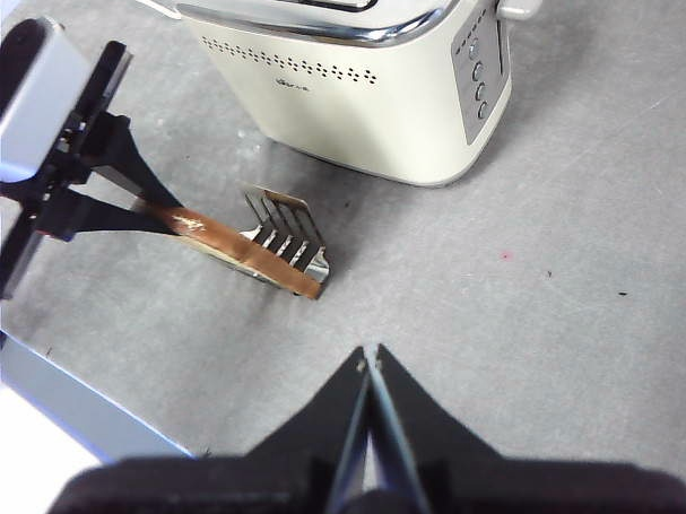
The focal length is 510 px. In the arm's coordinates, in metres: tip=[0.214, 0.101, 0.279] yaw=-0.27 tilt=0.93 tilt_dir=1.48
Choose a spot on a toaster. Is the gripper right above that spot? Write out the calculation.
Toaster: at (362, 86)
Where the gripper would land: (460, 504)
Offset right in the image ~ -0.037 m
Offset up in the image ~ 0.258 m
Image right, in the arm's axes = (cos(yaw), sin(yaw)) = (cos(-0.27), sin(-0.27)) = (0.964, -0.267)
Image up, in the arm's axes = (-sin(yaw), cos(yaw)) = (0.267, 0.964)
Move = offset right * image right + offset up * image up = -0.037 * (0.964, -0.267) + 0.258 * (0.267, 0.964) = (0.033, 0.259) m
Target = tip + move = (0.214, 0.101) + (0.033, 0.259) = (0.247, 0.360) m
Length of the move = sqrt(0.033**2 + 0.259**2) = 0.261 m
Lined up (within 0.02 m)? 0.261 >= 0.02, so no
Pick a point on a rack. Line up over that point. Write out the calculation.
Rack: at (288, 241)
Where the gripper would land: (460, 504)
Offset right in the image ~ -0.143 m
Offset up in the image ~ 0.229 m
Image right, in the arm's axes = (cos(yaw), sin(yaw)) = (cos(-0.27), sin(-0.27)) = (0.964, -0.267)
Image up, in the arm's axes = (-sin(yaw), cos(yaw)) = (0.267, 0.964)
Move = offset right * image right + offset up * image up = -0.143 * (0.964, -0.267) + 0.229 * (0.267, 0.964) = (-0.077, 0.259) m
Target = tip + move = (0.214, 0.101) + (-0.077, 0.259) = (0.137, 0.360) m
Length of the move = sqrt((-0.077)**2 + 0.259**2) = 0.270 m
Lined up to begin with (within 0.02 m)? 0.270 >= 0.02, so no
